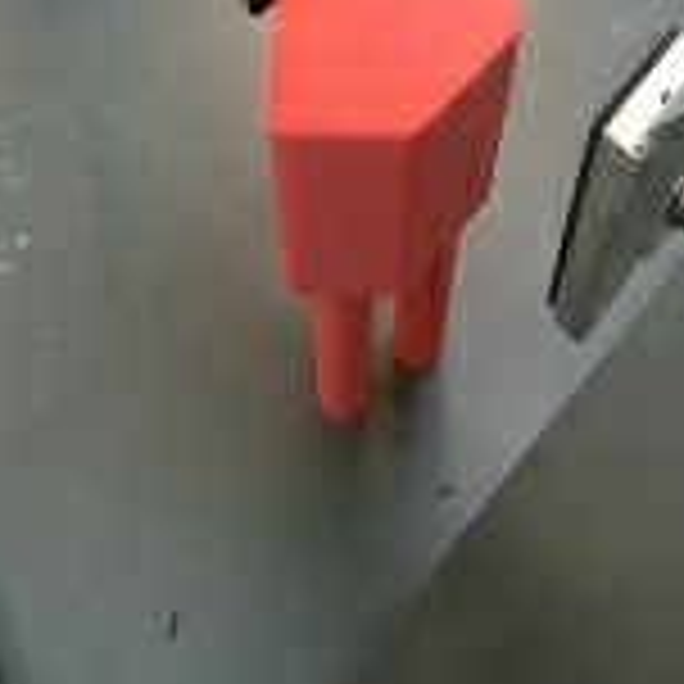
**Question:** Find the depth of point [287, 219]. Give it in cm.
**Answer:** 14.3 cm

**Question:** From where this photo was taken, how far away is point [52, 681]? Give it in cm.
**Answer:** 18.8 cm

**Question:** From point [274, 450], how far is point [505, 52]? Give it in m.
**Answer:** 0.112 m

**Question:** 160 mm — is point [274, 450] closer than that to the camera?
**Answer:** No

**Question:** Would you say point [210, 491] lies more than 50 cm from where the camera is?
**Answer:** No

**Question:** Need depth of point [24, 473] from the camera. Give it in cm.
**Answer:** 20.9 cm

